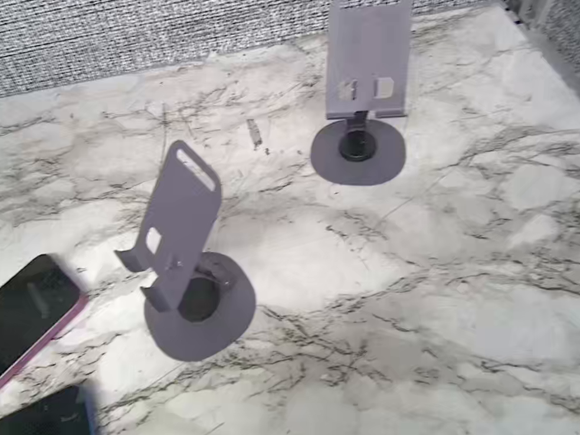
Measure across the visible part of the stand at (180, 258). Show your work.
Physical size ≈ 12.0 cm
Endpoints: (156, 181), (210, 355)
Size in pixels = √((210 − 156)² + (355 − 181)²) = 182 px
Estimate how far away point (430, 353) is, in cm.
25.8
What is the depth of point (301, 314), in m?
0.29
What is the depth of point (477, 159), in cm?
34.2
